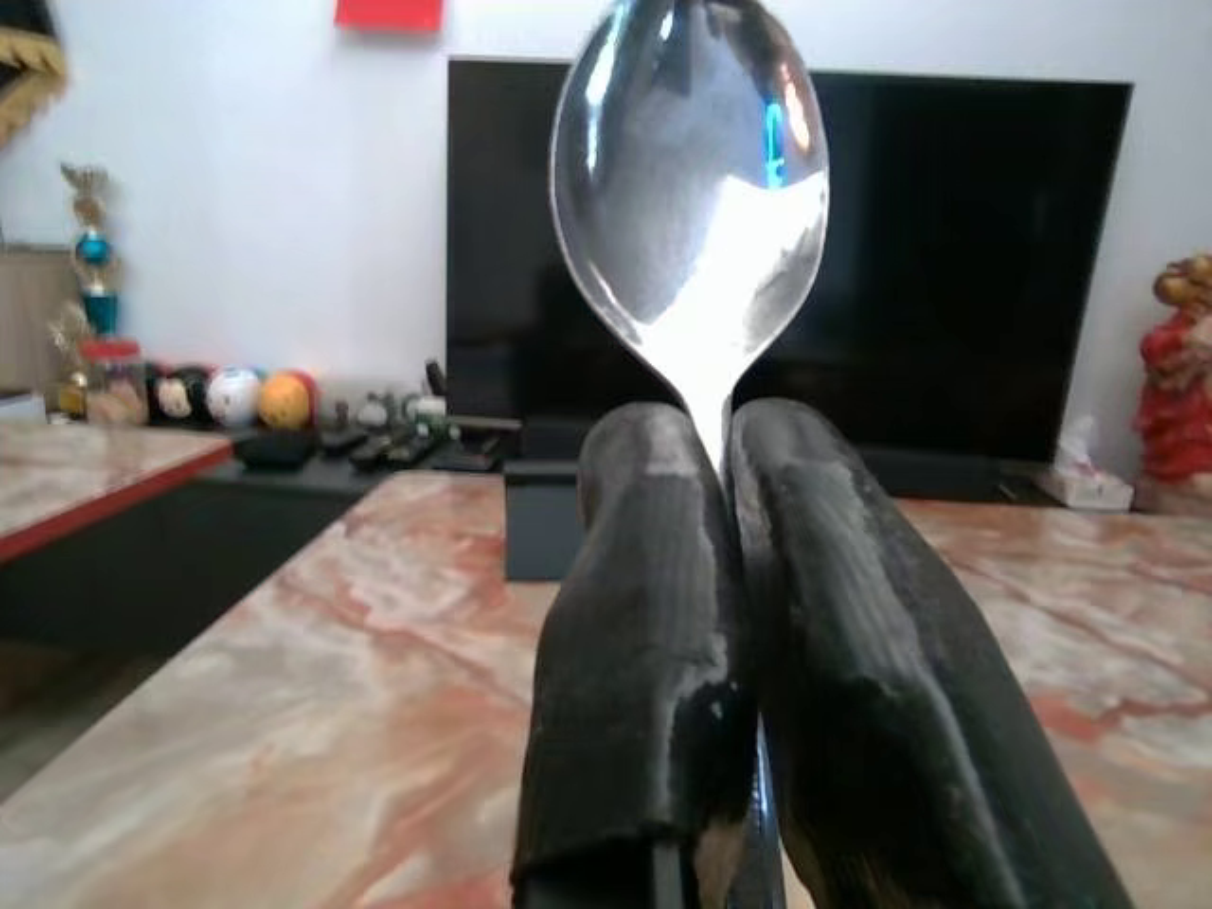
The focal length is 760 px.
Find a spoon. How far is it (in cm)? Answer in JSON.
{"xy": [686, 197], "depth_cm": 10.8}
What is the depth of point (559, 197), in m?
0.113
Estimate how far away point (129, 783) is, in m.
0.321
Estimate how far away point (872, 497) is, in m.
0.071
